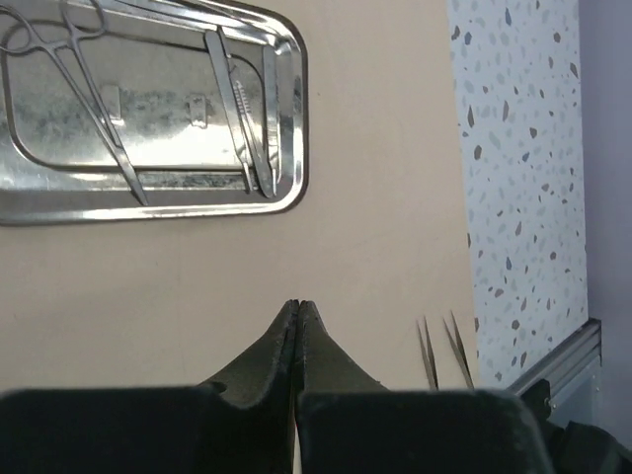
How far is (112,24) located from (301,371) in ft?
0.93

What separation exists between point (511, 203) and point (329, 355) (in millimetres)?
525

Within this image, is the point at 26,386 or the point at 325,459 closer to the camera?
the point at 325,459

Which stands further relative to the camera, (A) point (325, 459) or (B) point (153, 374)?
(B) point (153, 374)

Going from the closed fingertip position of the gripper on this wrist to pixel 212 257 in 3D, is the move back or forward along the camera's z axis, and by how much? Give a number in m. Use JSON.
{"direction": "forward", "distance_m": 0.162}

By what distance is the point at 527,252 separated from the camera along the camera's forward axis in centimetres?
57.3

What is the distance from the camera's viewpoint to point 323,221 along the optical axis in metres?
0.36

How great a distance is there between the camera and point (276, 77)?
0.32 m

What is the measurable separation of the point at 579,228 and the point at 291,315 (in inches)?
27.44

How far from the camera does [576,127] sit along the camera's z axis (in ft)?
2.02

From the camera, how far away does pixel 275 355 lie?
89mm

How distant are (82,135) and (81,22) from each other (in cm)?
7.3

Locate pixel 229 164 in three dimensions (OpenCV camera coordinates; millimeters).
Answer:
(-75, -61, 310)

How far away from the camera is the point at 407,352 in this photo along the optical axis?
17.60 inches

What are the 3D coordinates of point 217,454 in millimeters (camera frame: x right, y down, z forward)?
(-10, 21, 37)

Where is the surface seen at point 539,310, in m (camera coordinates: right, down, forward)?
(0.347, 0.112, 0.610)

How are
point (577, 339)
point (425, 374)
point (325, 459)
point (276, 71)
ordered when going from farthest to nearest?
point (577, 339), point (425, 374), point (276, 71), point (325, 459)

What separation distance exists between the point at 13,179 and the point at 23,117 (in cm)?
3.9

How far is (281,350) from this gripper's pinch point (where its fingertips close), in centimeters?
5.6

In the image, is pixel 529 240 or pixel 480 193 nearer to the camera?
pixel 480 193

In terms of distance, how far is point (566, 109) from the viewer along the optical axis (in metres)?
0.59

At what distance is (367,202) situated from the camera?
392mm

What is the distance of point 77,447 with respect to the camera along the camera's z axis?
0.098 ft

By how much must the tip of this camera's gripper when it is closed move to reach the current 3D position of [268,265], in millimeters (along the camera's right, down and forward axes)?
(-40, -3, 190)

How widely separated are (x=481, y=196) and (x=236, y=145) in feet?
1.10

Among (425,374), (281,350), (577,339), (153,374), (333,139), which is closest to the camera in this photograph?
(281,350)

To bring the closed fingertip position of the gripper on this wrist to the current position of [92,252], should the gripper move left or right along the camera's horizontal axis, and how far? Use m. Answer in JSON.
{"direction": "left", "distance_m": 0.151}
